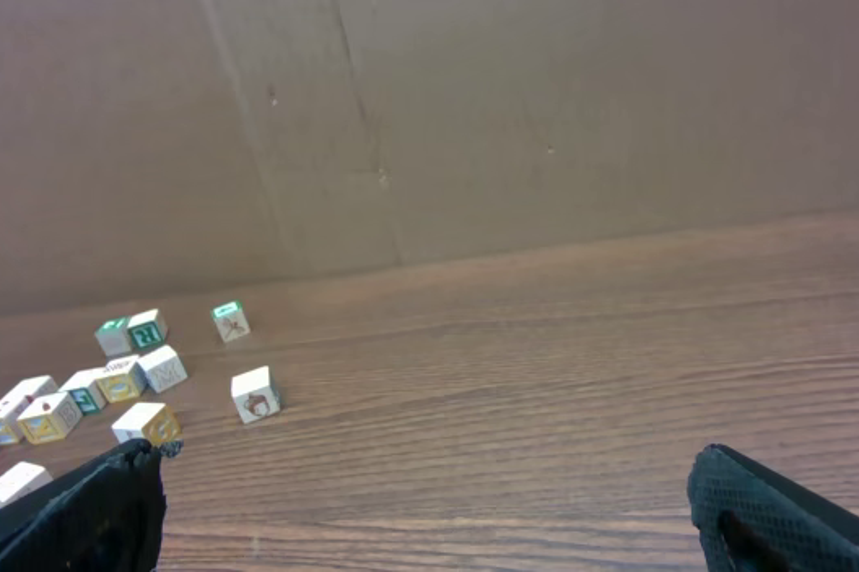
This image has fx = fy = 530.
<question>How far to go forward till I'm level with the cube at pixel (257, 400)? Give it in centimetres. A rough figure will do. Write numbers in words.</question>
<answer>twenty-seven centimetres</answer>
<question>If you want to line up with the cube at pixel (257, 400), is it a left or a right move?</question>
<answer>left</answer>
